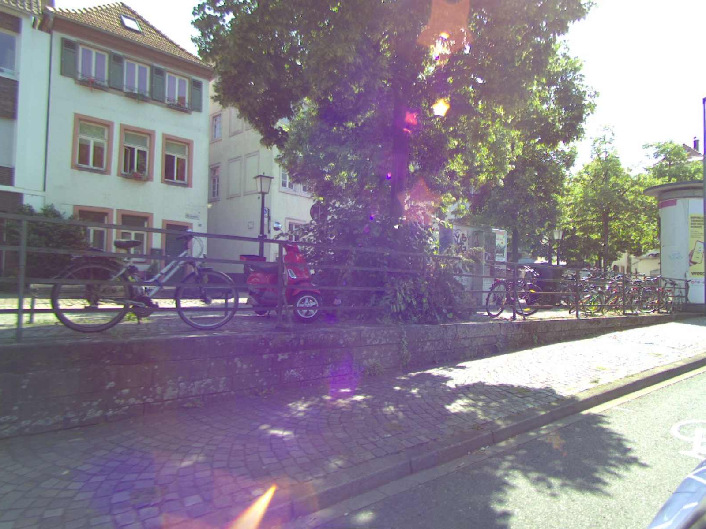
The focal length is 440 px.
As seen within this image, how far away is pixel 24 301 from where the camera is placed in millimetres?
3809

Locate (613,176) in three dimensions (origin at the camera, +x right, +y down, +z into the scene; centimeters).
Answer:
(1460, -475, 2455)

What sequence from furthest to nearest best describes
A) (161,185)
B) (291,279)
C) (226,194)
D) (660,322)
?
(226,194), (161,185), (660,322), (291,279)

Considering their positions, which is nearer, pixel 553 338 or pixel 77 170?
pixel 553 338

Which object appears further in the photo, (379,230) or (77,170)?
(77,170)

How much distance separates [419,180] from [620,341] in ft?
25.9

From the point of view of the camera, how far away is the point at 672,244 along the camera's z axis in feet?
51.4

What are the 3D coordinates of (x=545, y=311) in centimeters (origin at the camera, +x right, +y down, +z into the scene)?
(482, 112, 1103)

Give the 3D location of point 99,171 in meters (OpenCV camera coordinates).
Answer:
(-9.49, -3.35, 16.29)

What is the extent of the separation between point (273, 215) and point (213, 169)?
6661mm

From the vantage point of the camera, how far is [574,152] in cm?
1821

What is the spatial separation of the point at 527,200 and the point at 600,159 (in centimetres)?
880

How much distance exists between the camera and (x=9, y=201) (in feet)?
47.7

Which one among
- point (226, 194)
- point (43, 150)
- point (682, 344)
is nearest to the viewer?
point (682, 344)

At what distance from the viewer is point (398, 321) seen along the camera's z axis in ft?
21.4

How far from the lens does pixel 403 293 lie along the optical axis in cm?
660

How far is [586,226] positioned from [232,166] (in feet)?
65.2

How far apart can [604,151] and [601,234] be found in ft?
17.7

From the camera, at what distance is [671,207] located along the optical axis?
15729 millimetres

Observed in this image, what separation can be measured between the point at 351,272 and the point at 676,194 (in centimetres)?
1448

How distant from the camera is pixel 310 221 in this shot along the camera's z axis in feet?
24.1

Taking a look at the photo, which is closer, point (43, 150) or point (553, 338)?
point (553, 338)

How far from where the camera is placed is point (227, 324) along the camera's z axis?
5.40 m
